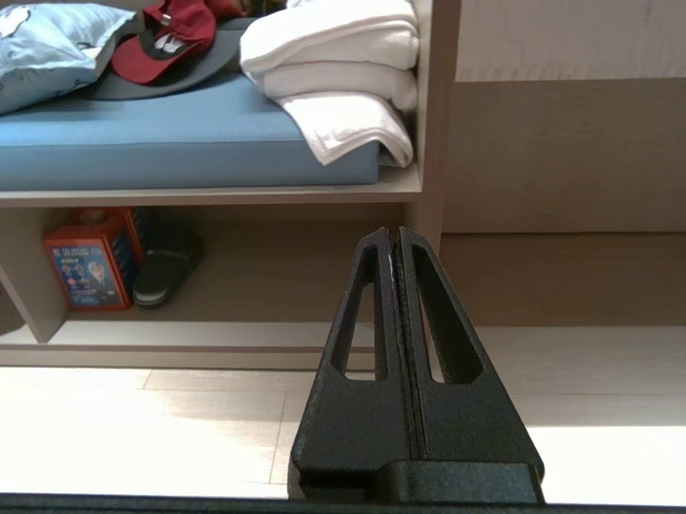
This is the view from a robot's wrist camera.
How far would I have to move to get from the shoe shelf at (215,333) to the spot at (595,279) in a straight line? Report lengths in millimetres. Answer in JSON. Answer: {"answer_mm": 929}
Could you estimate how far the shoe shelf at (215,333) is from the camera? Report lengths in millimetres. Answer in JSON. Answer: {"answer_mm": 990}
Quick one: depth of the spot at (632,336)? Report lengths in millimetres. Answer in JSON. Answer: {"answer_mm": 1014}
What's the distance between the spot at (529,188) and the spot at (589,239)? Report lengths in millimetres. Answer in JSON. Answer: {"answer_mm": 237}
